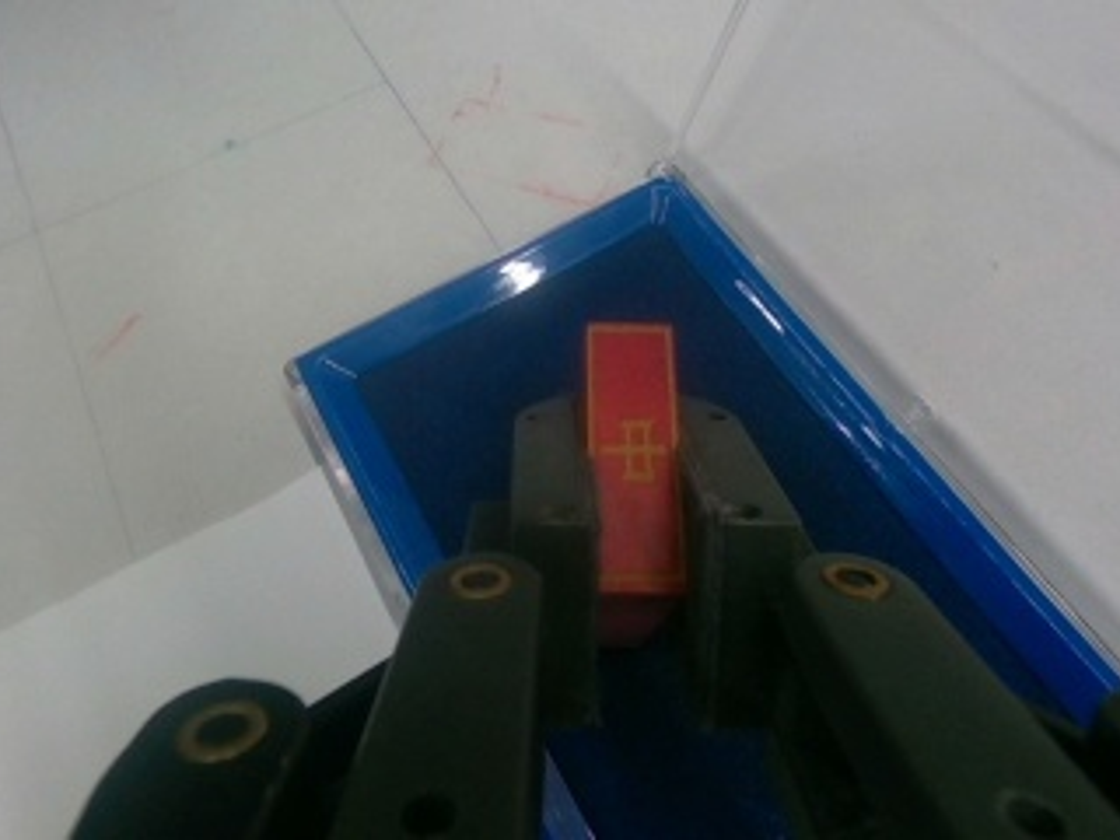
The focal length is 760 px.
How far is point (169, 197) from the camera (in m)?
0.18
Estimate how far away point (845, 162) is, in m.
0.17
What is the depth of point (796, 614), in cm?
6.8
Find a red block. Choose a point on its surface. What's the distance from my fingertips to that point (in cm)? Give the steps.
Where the fingertips would meet: at (611, 463), depth ≈ 11.2 cm
Red block: at (631, 365), depth ≈ 9.7 cm
Forward = object depth - fingertip depth = 9.7 - 11.2 = -1.5 cm
Right of the fingertips ≈ 0.1 cm
Down from the fingertips ≈ -1.3 cm
Straight-line distance = √(forward² + right² + down²) = √((-1.5)² + 0.1² + (-1.3)²) = 2.0 cm
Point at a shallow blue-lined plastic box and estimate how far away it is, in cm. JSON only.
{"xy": [414, 390], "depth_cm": 13.5}
